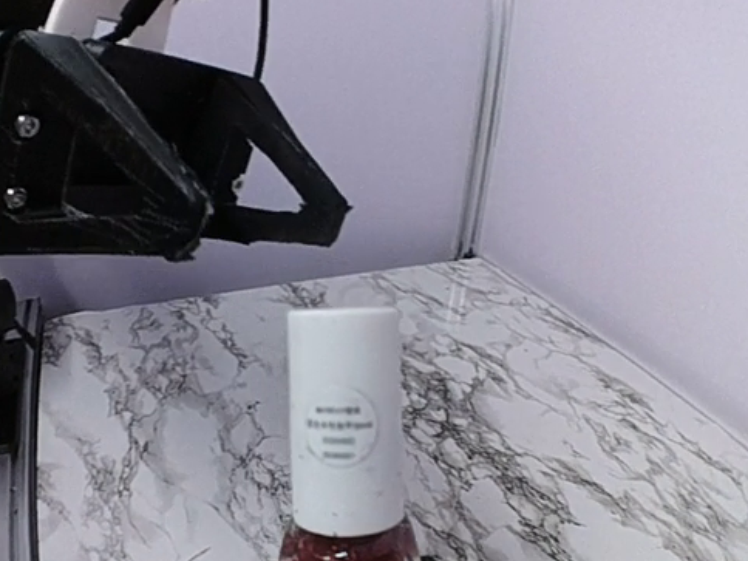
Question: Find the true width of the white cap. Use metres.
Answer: around 0.014 m

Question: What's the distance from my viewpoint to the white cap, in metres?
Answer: around 0.064 m

